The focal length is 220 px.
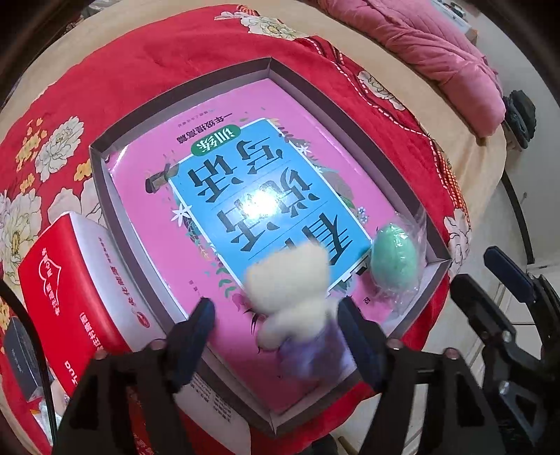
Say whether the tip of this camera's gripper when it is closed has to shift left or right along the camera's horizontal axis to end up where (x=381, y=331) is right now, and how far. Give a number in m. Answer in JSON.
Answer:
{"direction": "right", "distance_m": 0.046}

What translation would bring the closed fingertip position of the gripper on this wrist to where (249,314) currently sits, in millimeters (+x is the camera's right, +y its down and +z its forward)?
(-21, 18, 27)

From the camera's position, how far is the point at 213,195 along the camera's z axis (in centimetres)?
17.1

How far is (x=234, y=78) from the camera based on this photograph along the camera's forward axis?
189 mm

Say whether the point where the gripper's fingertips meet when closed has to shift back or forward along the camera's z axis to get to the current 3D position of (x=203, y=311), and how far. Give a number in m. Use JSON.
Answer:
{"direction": "back", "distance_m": 0.028}

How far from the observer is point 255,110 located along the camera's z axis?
194 millimetres

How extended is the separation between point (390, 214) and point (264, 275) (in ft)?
0.481

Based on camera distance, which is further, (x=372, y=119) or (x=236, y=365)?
(x=372, y=119)

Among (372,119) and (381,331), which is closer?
(381,331)

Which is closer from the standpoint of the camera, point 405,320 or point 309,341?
point 309,341

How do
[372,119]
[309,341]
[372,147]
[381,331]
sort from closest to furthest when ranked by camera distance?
[381,331] < [309,341] < [372,147] < [372,119]

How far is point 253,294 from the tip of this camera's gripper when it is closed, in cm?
1.6

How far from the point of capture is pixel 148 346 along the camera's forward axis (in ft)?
0.223

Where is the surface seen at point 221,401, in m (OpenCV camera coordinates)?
(-0.037, 0.102, 0.109)

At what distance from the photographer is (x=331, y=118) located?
0.192 m

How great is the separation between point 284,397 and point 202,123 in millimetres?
263

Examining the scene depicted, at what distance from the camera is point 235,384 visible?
138mm

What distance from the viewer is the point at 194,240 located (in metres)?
0.162

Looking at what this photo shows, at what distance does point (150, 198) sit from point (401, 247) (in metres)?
0.208

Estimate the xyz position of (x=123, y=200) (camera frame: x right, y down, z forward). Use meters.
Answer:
(-0.140, -0.040, 0.156)

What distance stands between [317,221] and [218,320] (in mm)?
114

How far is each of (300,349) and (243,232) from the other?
9.9 cm

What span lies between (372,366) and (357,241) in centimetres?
12.9

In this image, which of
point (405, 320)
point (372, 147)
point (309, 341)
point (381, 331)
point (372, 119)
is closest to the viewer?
point (381, 331)

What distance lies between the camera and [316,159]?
193mm

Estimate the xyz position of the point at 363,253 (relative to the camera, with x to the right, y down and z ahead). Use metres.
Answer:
(0.076, 0.008, 0.181)

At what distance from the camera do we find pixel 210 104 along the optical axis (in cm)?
18.7
